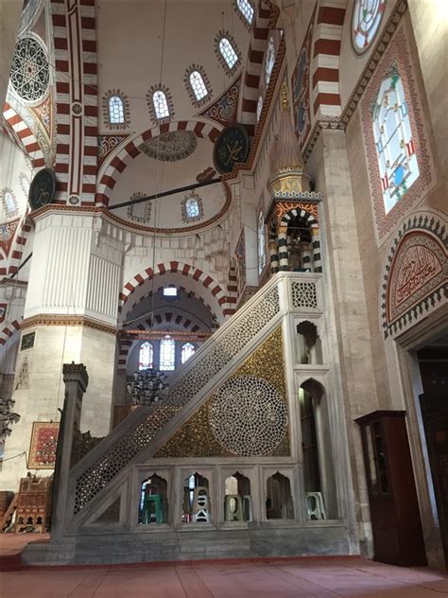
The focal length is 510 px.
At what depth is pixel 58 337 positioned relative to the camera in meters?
11.0

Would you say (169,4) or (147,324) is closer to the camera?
(169,4)

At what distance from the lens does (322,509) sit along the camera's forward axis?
5.39 meters

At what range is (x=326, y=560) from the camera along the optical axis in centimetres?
470

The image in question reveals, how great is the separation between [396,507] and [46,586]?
9.20 feet

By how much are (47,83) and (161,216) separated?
4162mm

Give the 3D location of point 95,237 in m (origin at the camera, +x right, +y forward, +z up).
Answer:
(-2.99, 11.99, 1.42)

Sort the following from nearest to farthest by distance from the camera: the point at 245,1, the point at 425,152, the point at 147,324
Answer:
the point at 425,152 → the point at 245,1 → the point at 147,324

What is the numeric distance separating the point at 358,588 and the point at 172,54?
1214 cm

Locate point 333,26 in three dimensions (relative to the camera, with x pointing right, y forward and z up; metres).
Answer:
(1.45, 6.83, 3.61)

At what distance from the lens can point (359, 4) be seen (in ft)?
20.9

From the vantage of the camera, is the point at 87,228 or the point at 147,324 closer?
the point at 87,228

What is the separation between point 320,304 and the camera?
6.11 metres

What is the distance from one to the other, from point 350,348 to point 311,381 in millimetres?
670

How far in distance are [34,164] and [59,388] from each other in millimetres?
5930

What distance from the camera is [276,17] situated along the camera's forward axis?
31.0 feet

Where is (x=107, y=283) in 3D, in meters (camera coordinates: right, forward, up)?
(-2.74, 12.07, 0.37)

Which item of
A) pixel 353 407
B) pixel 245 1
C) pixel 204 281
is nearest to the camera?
pixel 353 407

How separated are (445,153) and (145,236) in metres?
10.3

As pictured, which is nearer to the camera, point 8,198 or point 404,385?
point 404,385

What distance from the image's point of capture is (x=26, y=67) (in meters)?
12.4

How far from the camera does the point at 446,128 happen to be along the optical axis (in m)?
3.85

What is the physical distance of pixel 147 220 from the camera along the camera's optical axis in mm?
13664
